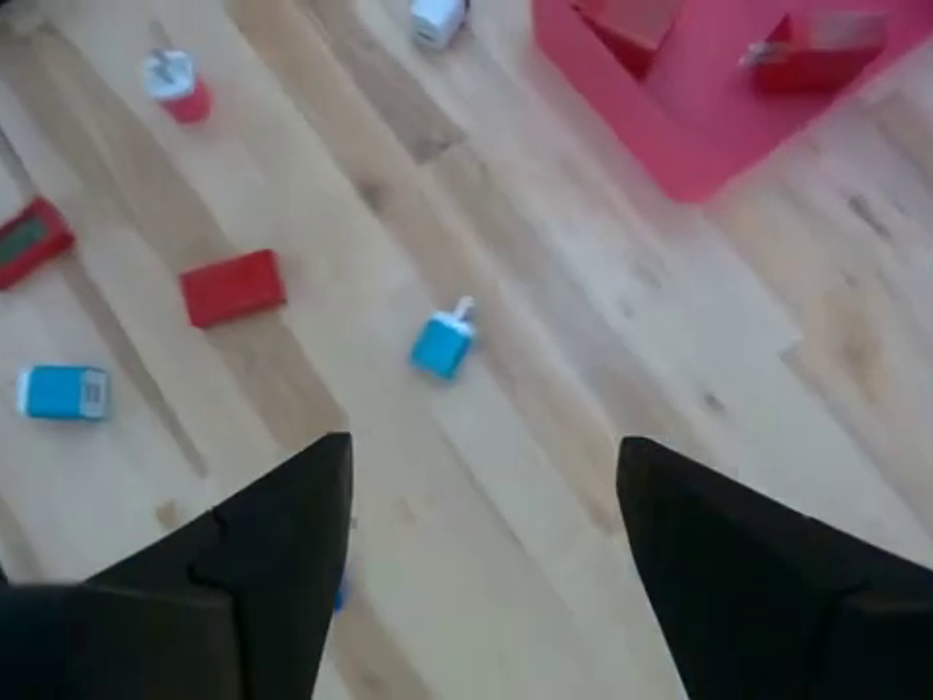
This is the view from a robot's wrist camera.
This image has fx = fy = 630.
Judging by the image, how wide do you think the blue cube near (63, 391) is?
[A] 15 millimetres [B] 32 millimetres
B
